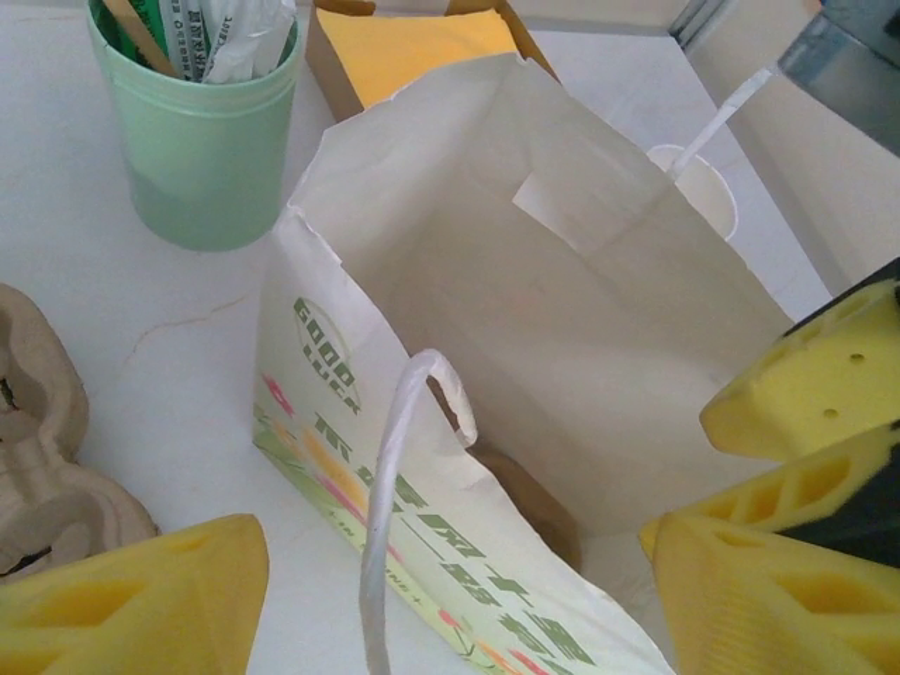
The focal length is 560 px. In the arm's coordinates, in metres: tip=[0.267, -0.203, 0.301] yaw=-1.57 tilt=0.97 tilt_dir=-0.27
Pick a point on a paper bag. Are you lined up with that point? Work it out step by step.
Paper bag: at (473, 218)
Spot straight below the gripper: (289, 595)
Offset right in the image ≈ 0.044 m
Offset up in the image ≈ 0.151 m
Image right, in the arm's axes = (cos(yaw), sin(yaw)) = (cos(-1.57), sin(-1.57)) = (0.001, -1.000)
Image up, in the arm's axes = (-sin(yaw), cos(yaw)) = (1.000, 0.001)
Move = offset right × image right + offset up × image up = 0.044 × (0.001, -1.000) + 0.151 × (1.000, 0.001) = (0.151, -0.044) m
New position = tip + move = (0.267, -0.203) + (0.151, -0.044) = (0.418, -0.247) m
Length of the move = √(0.151² + (-0.044)²) = 0.157 m
Lined up (within 0.02 m)? 0.157 ≥ 0.02, so no
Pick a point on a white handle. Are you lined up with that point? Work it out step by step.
White handle: at (429, 362)
Spot straight below the gripper: (289, 595)
Offset right in the image ≈ 0.001 m
Offset up in the image ≈ 0.043 m
Image right, in the arm's axes = (cos(yaw), sin(yaw)) = (cos(-1.57), sin(-1.57)) = (0.001, -1.000)
Image up, in the arm's axes = (-sin(yaw), cos(yaw)) = (1.000, 0.001)
Move = offset right × image right + offset up × image up = 0.001 × (0.001, -1.000) + 0.043 × (1.000, 0.001) = (0.043, -0.001) m
New position = tip + move = (0.267, -0.203) + (0.043, -0.001) = (0.310, -0.204) m
Length of the move = √(0.043² + (-0.001)²) = 0.043 m
Lined up (within 0.02 m)? 0.043 ≥ 0.02, so no
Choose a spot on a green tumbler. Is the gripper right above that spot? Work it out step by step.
Green tumbler: at (204, 144)
Spot straight below the gripper: (289, 595)
Offset right in the image ≈ -0.086 m
Offset up in the image ≈ 0.223 m
Image right, in the arm's axes = (cos(yaw), sin(yaw)) = (cos(-1.57), sin(-1.57)) = (0.001, -1.000)
Image up, in the arm's axes = (-sin(yaw), cos(yaw)) = (1.000, 0.001)
Move = offset right × image right + offset up × image up = -0.086 × (0.001, -1.000) + 0.223 × (1.000, 0.001) = (0.223, 0.086) m
New position = tip + move = (0.267, -0.203) + (0.223, 0.086) = (0.490, -0.117) m
Length of the move = √(0.223² + 0.086²) = 0.239 m
Lined up (within 0.02 m)? 0.239 ≥ 0.02, so no
